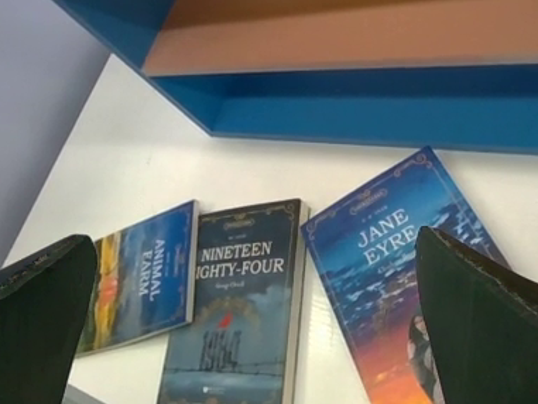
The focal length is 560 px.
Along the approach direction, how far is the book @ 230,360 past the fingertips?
11.7cm along the approach axis.

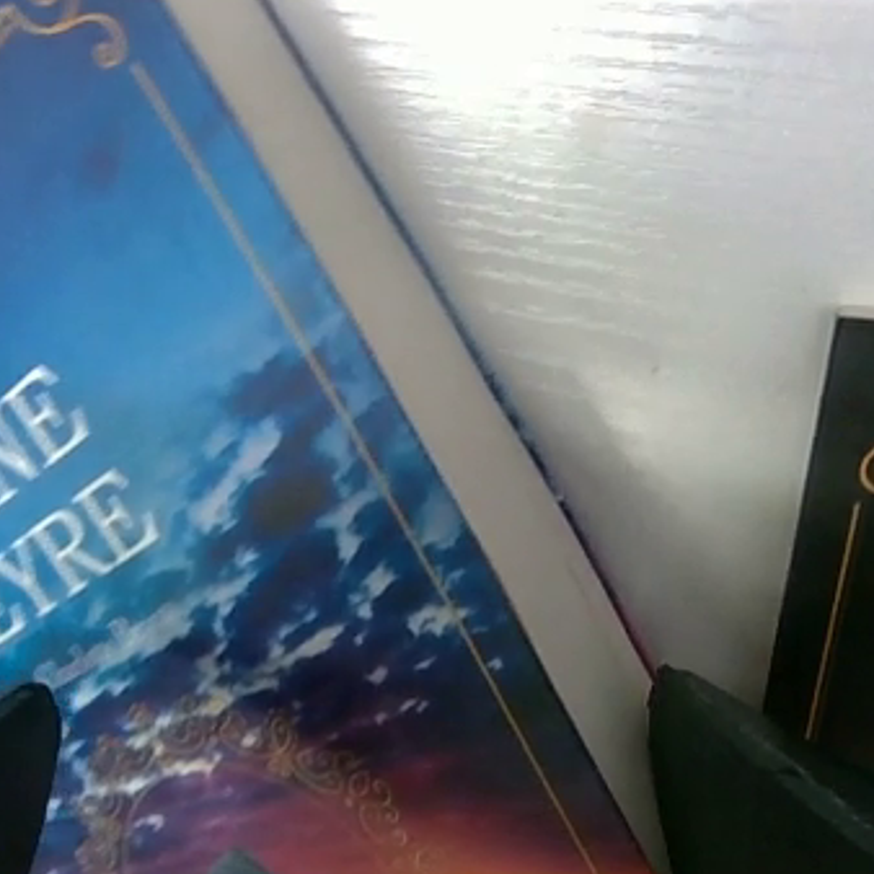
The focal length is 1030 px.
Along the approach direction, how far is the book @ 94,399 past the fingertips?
3.4cm along the approach axis.

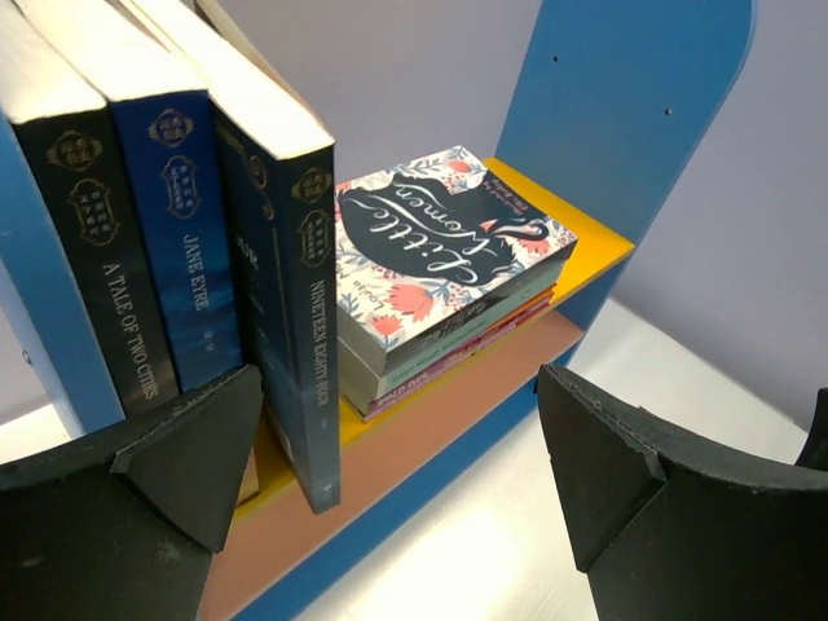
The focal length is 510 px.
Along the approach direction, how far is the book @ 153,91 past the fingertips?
3.5cm along the approach axis.

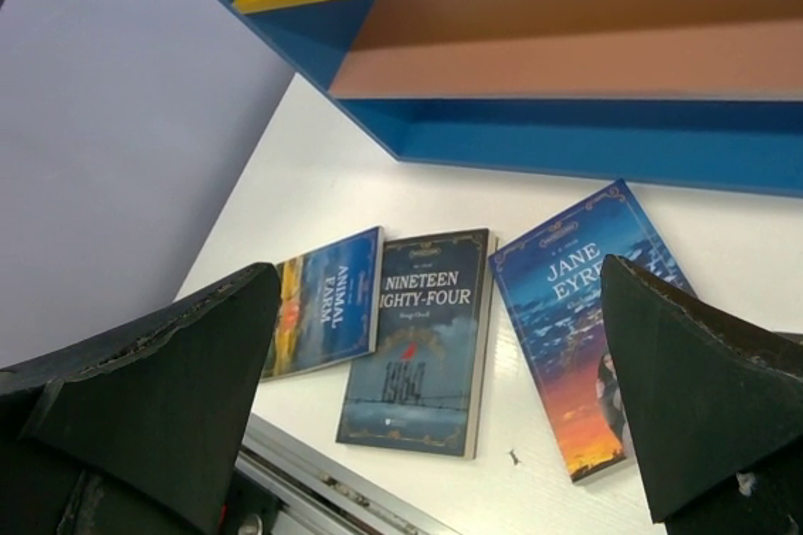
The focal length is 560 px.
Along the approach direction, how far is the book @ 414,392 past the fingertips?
11.2cm along the approach axis.

